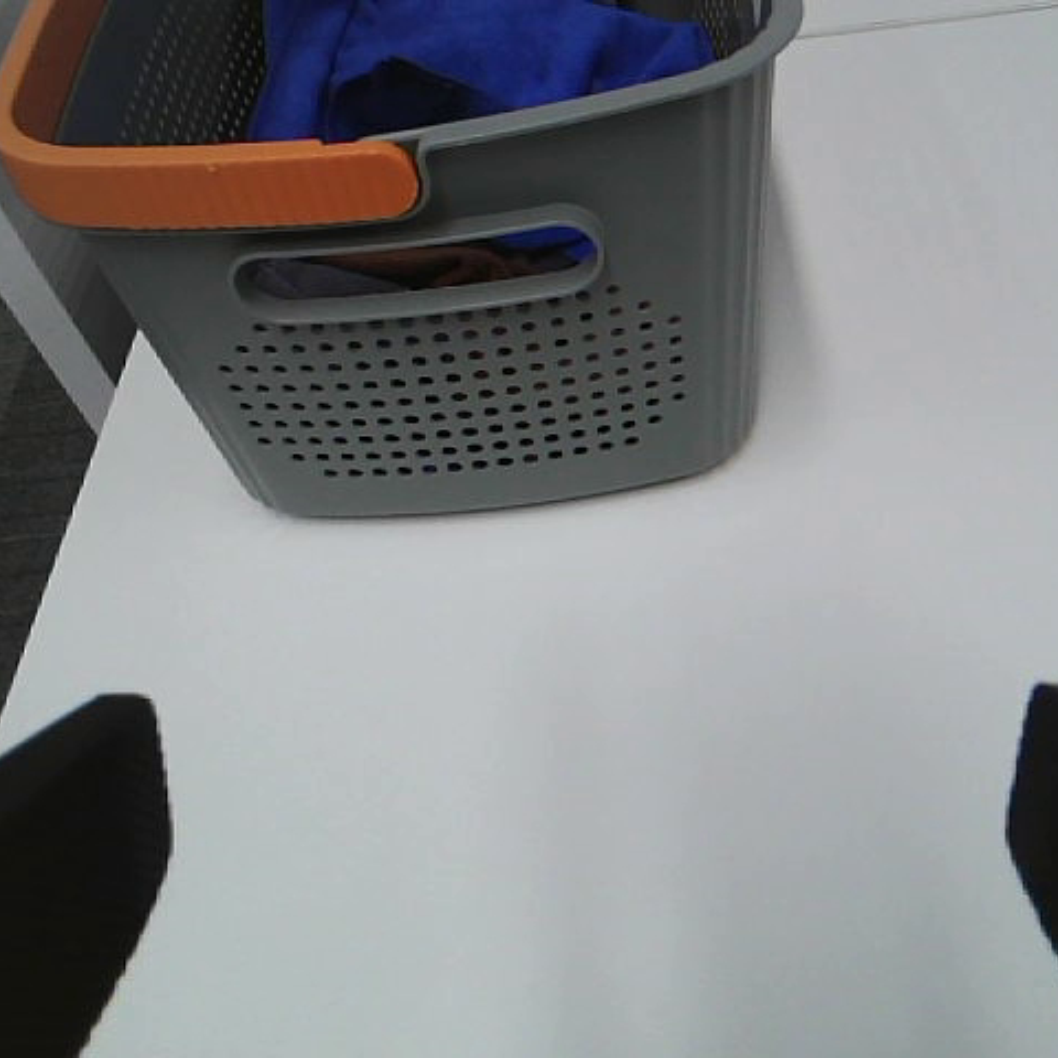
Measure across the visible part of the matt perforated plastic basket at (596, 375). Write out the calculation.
Actual size ~ 22.1 cm
Edge pixels: (100, 257), (759, 257)
Apparent size = 759 - 100 = 659 px
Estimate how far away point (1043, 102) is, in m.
0.614
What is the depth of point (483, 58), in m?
0.479
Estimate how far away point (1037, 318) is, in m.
0.506
